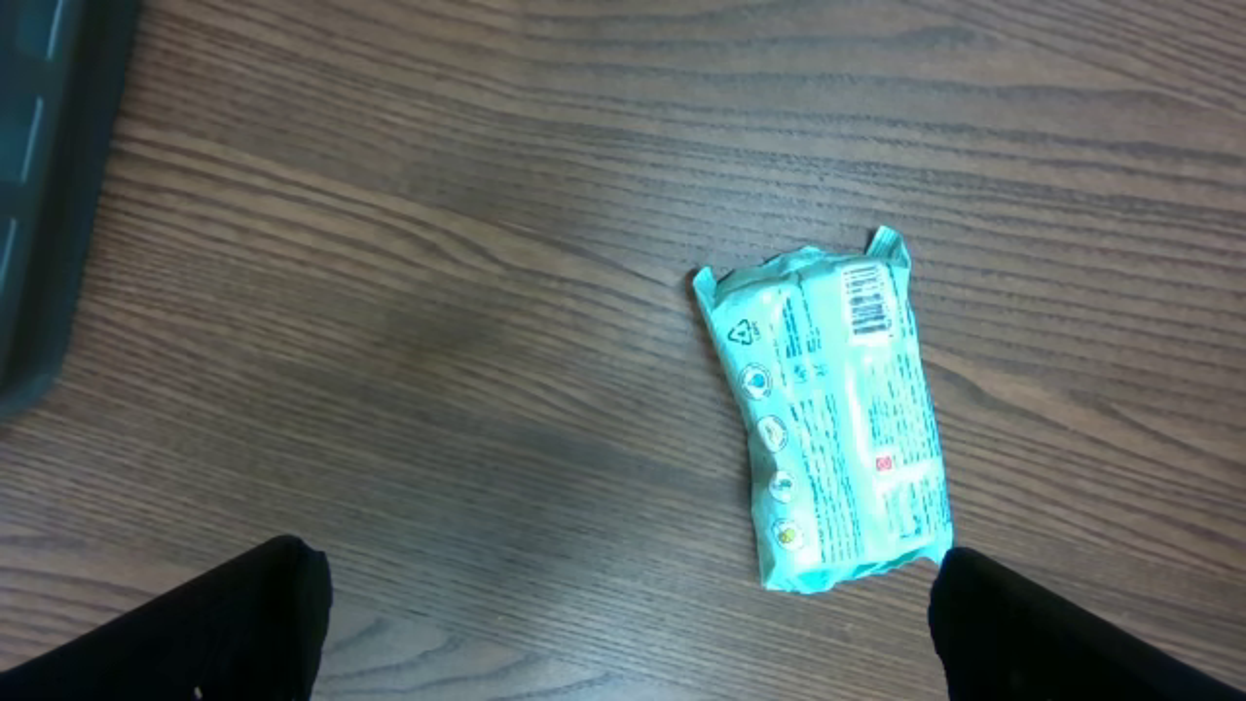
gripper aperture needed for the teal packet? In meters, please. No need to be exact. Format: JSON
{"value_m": 0.07}
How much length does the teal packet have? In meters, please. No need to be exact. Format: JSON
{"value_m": 0.12}
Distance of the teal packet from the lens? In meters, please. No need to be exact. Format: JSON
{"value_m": 0.22}
